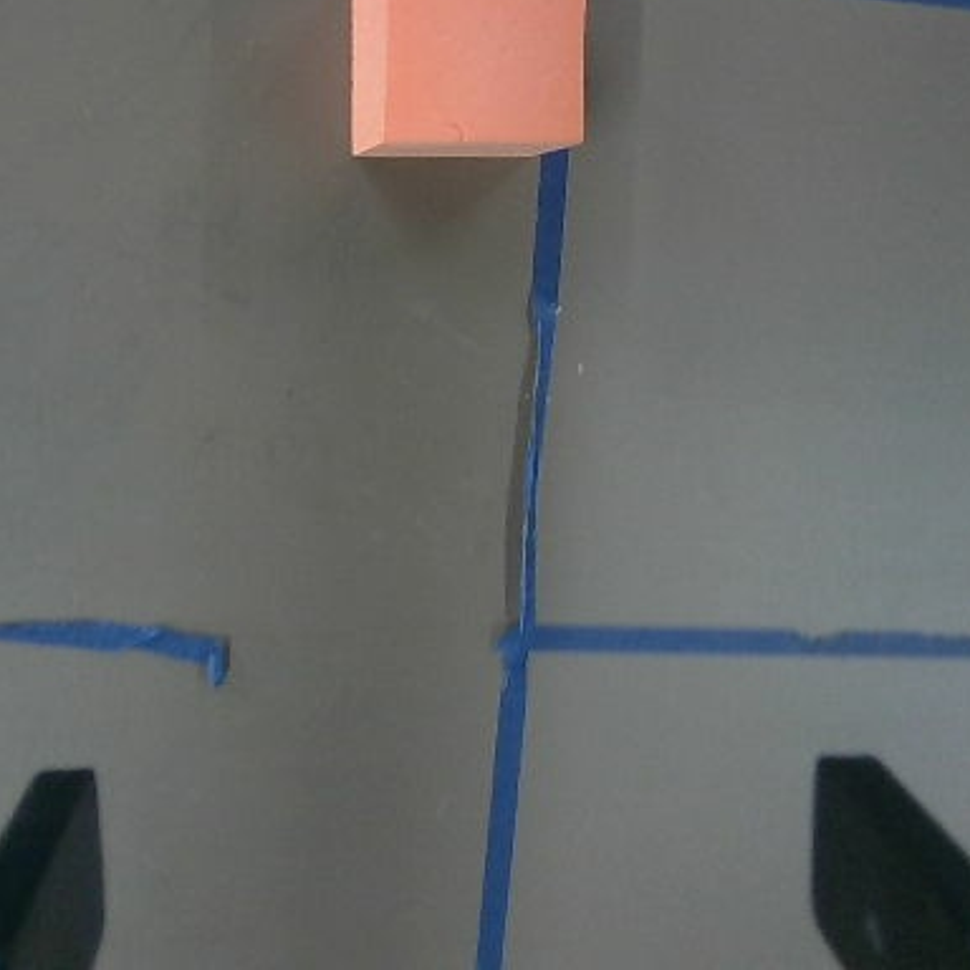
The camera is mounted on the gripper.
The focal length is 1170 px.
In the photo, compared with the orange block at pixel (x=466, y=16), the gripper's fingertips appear lower.
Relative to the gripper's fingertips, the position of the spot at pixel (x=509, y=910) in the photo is lower.
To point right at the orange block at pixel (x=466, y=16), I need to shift 16 millimeters to the right and 140 millimeters up.
